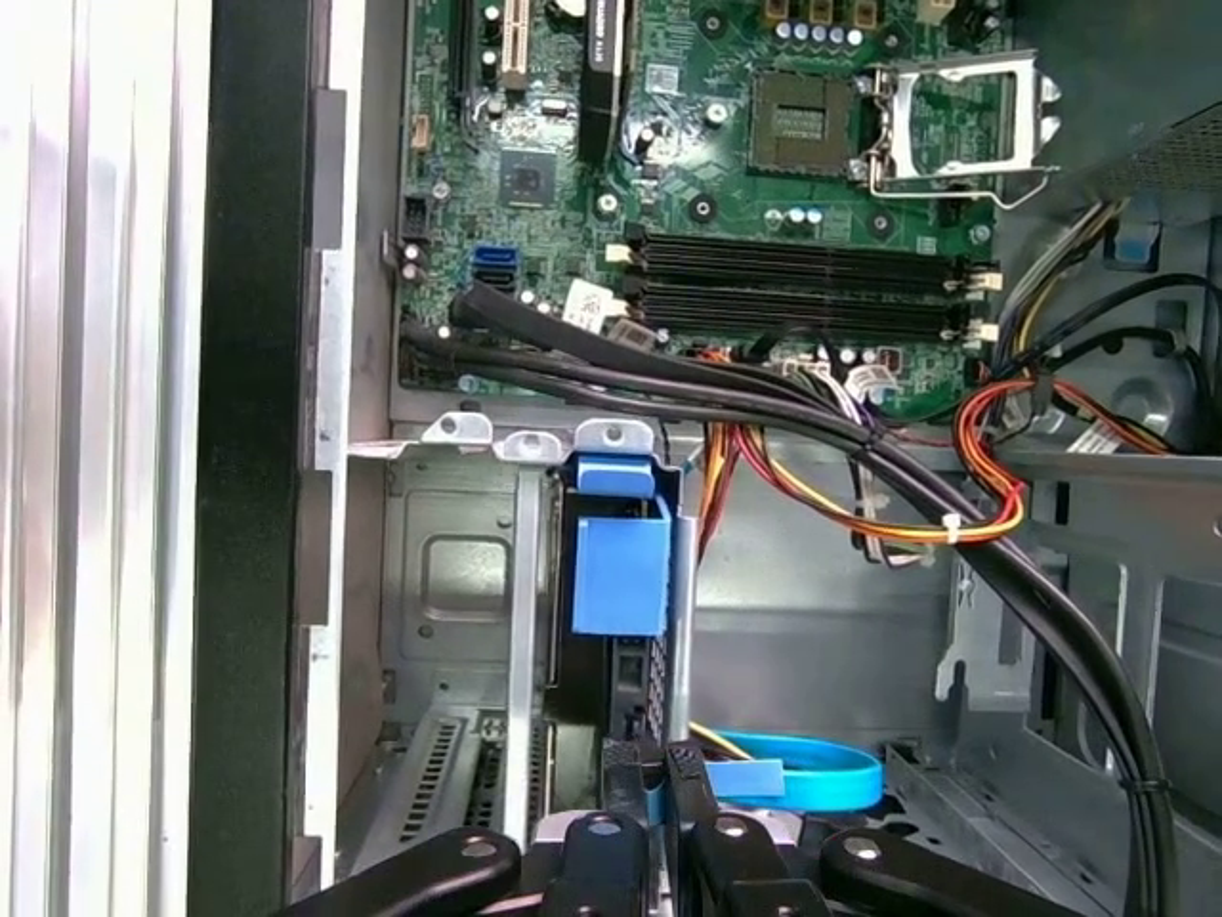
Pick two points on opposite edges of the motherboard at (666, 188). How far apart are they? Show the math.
True size ≈ 24.3 cm
Edge pixels: (403, 171), (992, 211)
Size in the image = sqrt((992 - 403)^2 + (211 - 171)^2) = 590 px
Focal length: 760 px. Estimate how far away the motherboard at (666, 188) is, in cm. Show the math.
Depth = focal length * true size / size in the image = 760 * 24.3 / 590 = 31.3 cm
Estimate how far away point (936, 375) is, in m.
0.32
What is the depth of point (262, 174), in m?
0.14
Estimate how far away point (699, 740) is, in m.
0.22
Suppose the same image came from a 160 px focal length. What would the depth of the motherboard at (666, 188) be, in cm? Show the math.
Depth = focal length * true size / size in the image = 160 * 24.3 / 590 = 6.6 cm
